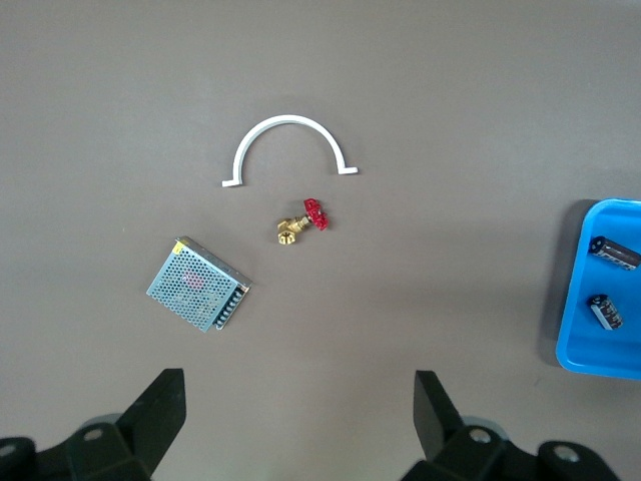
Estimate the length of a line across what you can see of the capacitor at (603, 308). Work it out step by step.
Actual size ~ 5.5 cm
Edges: (595, 295), (616, 328)
Apparent size = sqrt((616 - 595)**2 + (328 - 295)**2) = 39 px
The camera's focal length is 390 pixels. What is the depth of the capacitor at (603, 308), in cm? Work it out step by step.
Depth = focal length * actual size / apparent size = 390 * 5.5 / 39 = 55.0 cm
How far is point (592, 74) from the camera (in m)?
0.55
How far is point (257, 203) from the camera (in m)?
0.60
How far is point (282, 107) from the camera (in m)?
0.57
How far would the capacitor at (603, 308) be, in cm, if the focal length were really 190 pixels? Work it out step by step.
Depth = focal length * actual size / apparent size = 190 * 5.5 / 39 = 26.8 cm
